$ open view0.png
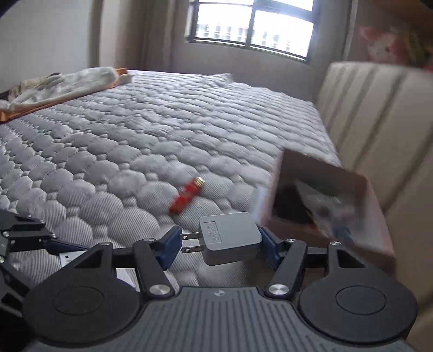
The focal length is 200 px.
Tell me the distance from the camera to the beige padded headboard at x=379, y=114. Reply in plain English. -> Roughly 0.342 meters from the viewpoint.
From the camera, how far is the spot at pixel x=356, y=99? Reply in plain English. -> The camera is 0.491 meters from the spot at pixel x=356, y=99.
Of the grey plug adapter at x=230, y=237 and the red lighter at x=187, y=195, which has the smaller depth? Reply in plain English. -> Closer: the grey plug adapter
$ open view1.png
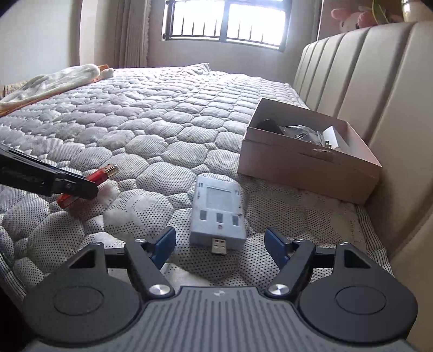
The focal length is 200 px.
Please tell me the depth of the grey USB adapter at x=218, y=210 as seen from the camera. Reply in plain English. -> I'd say 0.187 meters.
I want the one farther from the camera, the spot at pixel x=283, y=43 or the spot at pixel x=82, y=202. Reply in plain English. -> The spot at pixel x=283, y=43.
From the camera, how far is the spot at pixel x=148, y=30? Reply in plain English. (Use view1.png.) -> Roughly 1.821 meters from the viewpoint.
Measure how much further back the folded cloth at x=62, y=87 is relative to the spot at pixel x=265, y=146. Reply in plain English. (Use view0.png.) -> Looks like 0.216 meters.
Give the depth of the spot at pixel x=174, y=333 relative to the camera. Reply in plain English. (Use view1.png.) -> Depth: 0.038 meters.
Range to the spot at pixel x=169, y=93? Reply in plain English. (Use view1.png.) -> It's about 0.629 meters away.
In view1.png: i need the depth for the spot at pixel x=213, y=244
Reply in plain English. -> It's 0.163 meters away.
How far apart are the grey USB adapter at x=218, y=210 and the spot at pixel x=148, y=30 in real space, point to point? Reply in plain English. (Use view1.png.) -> Roughly 2.632 meters.
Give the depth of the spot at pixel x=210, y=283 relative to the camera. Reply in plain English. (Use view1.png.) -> 0.150 meters, roughly.
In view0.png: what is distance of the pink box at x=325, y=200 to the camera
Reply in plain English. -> The pink box at x=325, y=200 sits about 0.272 meters away.
